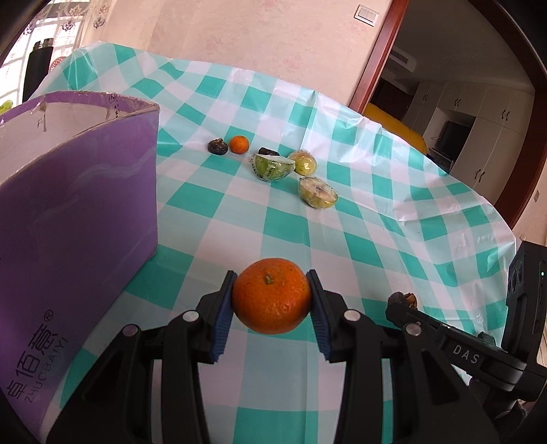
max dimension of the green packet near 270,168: 0.06 meters
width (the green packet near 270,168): 0.04 meters
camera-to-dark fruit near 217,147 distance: 0.35 meters
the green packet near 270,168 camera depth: 0.30 meters
